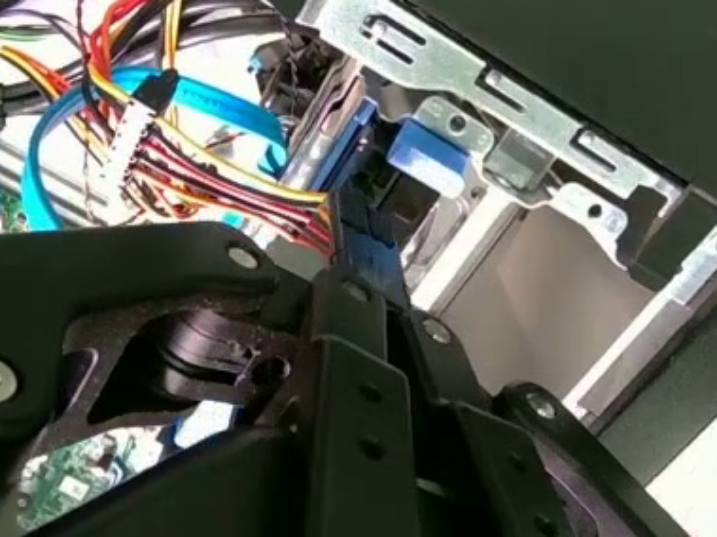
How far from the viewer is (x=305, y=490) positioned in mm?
75

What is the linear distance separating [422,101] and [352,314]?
5.5 cm

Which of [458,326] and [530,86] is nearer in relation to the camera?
[530,86]

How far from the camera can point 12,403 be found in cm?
6.6

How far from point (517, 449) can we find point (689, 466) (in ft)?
1.101

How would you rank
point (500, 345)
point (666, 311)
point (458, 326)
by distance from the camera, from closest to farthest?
point (666, 311)
point (500, 345)
point (458, 326)

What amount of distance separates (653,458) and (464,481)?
0.095 meters

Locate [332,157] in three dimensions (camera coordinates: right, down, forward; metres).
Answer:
(-0.006, -0.025, 0.171)

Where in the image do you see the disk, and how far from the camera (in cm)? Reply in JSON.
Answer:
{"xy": [362, 190], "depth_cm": 16.7}

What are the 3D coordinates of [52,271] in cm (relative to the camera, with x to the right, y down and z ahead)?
(-3.6, 0.0, 8.6)

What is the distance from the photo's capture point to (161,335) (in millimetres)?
106

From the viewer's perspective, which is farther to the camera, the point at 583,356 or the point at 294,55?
the point at 294,55

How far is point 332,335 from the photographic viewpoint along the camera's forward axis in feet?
0.359

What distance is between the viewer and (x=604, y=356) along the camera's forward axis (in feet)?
0.560

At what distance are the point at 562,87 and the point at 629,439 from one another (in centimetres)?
8.1

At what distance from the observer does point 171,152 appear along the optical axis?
0.499 ft

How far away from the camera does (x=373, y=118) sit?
0.169m

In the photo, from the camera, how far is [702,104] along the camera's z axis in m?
0.142
